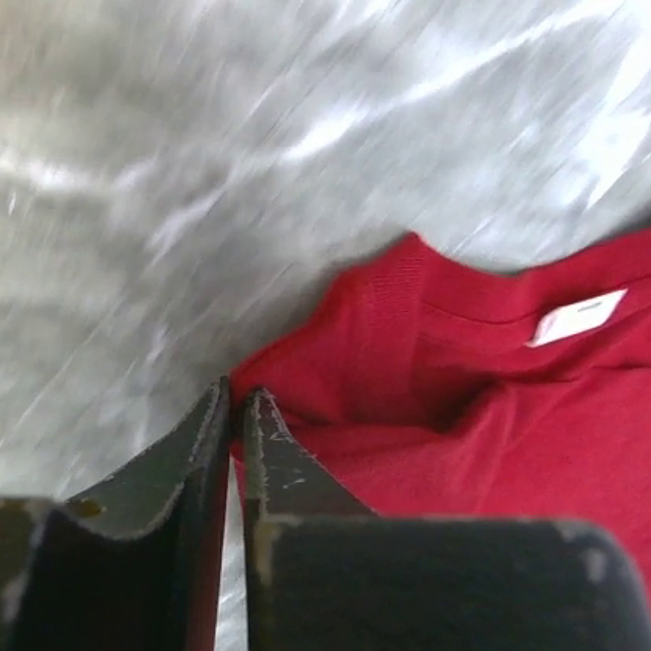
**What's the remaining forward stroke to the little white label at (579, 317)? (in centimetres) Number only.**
5.2

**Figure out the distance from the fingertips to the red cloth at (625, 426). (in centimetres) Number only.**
18.0

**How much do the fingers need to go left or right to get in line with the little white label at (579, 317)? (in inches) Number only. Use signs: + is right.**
+4.4

